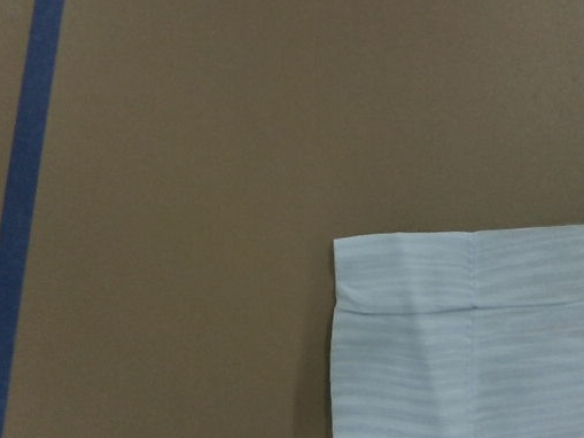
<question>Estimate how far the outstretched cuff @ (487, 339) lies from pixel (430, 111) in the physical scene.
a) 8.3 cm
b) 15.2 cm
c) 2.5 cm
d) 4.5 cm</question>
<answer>a)</answer>
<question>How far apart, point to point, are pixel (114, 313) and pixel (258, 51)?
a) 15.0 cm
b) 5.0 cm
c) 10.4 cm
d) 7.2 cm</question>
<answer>c)</answer>
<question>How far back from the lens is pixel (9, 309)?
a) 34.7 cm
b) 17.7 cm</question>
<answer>b)</answer>
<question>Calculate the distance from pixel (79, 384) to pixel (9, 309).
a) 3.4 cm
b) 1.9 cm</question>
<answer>a)</answer>
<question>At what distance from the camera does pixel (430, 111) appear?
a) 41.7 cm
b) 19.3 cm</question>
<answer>b)</answer>
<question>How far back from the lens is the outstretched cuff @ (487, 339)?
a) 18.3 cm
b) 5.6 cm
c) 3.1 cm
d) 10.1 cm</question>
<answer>a)</answer>
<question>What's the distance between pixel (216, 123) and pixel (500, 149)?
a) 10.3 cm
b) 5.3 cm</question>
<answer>a)</answer>
